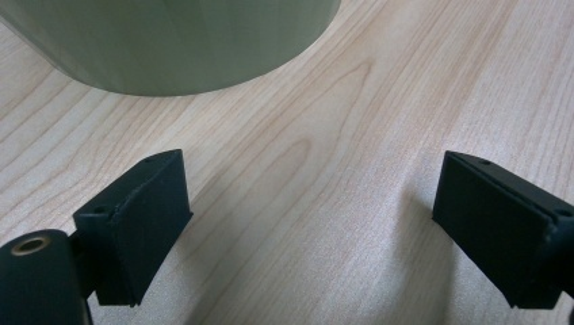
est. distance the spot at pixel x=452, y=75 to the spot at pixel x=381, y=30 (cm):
3.9
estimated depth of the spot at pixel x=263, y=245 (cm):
9.6
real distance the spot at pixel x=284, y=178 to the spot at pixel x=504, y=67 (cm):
11.1
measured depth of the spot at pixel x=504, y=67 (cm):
13.0
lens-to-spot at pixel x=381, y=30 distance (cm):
13.9
